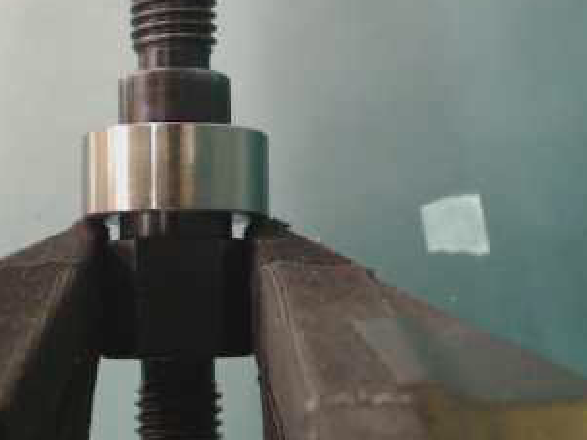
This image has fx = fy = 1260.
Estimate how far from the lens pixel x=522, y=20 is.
about 10 in
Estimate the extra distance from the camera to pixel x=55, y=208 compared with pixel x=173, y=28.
about 4 in
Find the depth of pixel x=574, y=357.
about 9 in
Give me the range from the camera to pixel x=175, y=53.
about 6 in
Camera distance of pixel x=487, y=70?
about 10 in
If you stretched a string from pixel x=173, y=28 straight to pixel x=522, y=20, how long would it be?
about 5 in
